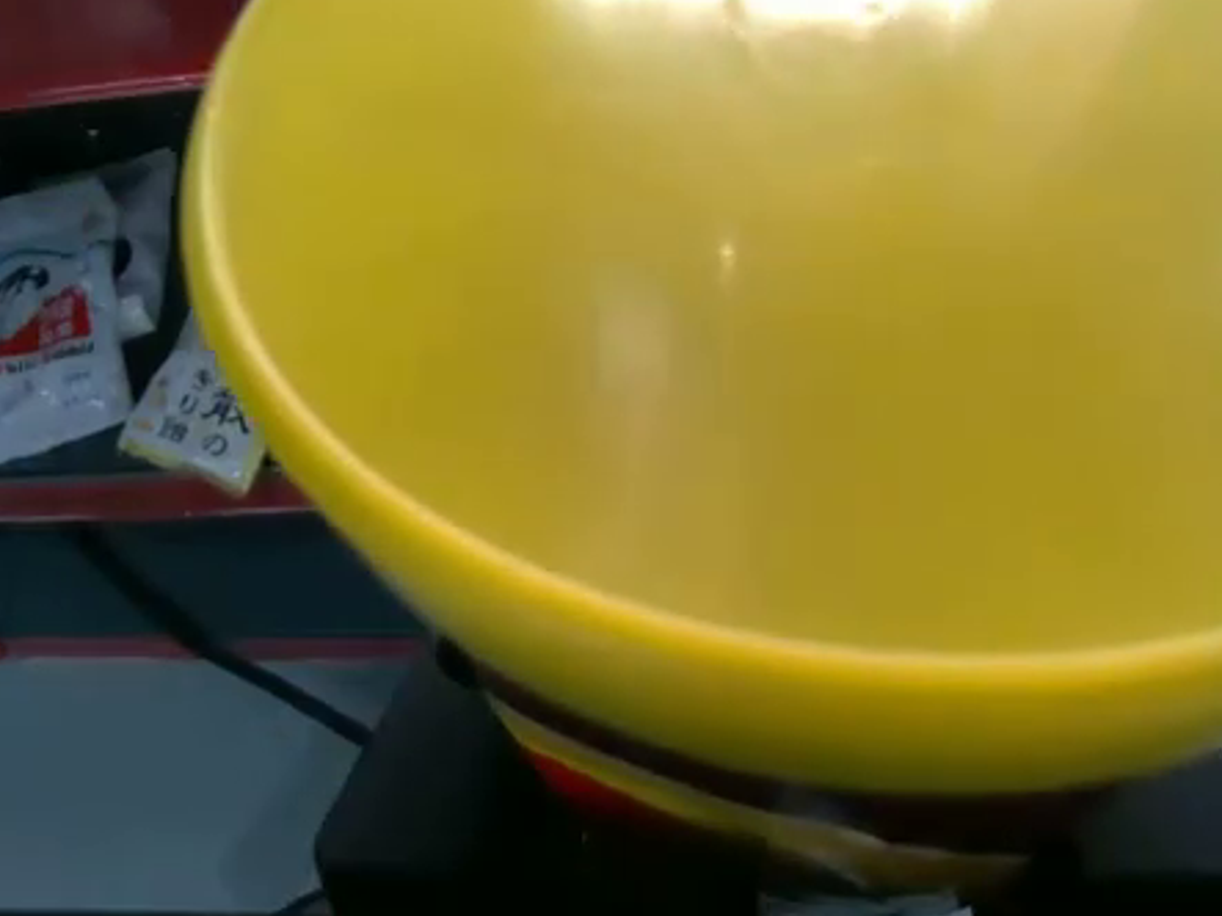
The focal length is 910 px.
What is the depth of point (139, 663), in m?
1.16
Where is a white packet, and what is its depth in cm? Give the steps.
Position in the image: (37, 238)
Edges: (24, 194), (65, 439)
Span in pixels = √((65 − 24)² + (439 − 194)²) = 248 px
Actual span ≈ 20.8 cm
Depth = focal length × actual span ÷ span in pixels = 910 × 20.8 ÷ 248 = 76.3 cm
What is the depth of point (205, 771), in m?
1.10
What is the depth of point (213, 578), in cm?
109.4
